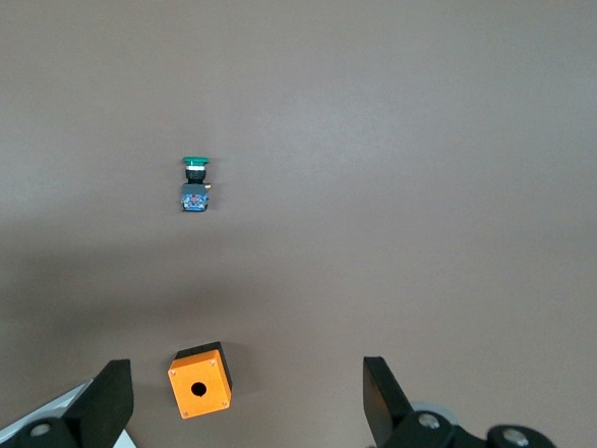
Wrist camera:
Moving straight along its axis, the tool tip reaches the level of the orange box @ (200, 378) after 15.0 inches.
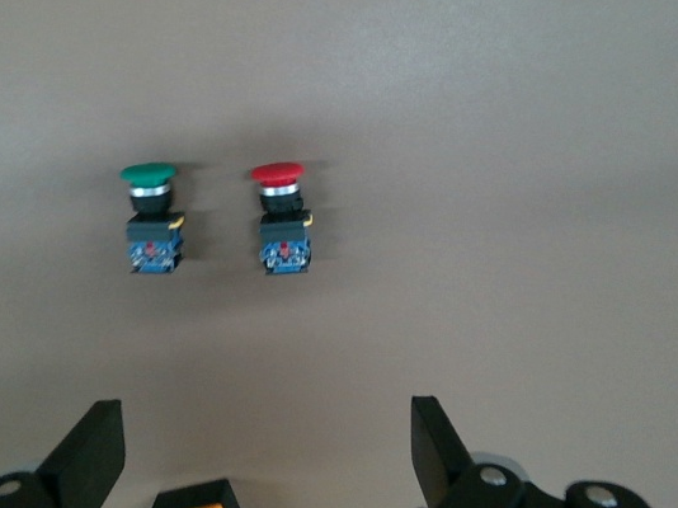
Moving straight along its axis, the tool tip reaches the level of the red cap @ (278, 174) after 7.5 inches.
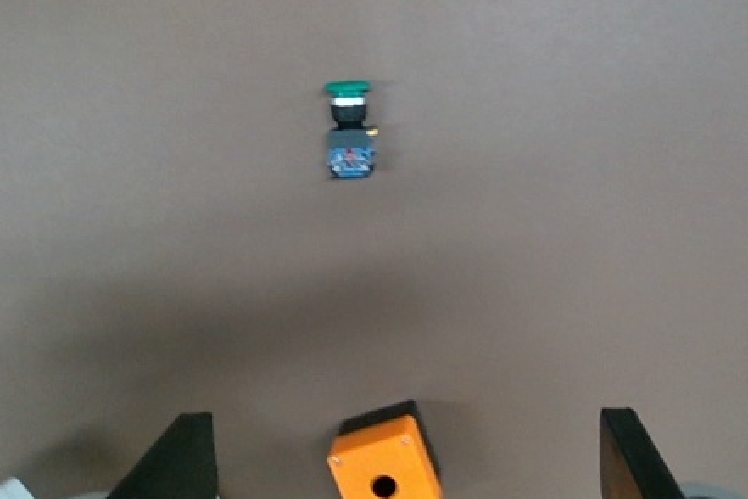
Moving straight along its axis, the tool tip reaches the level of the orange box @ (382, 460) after 13.9 inches.
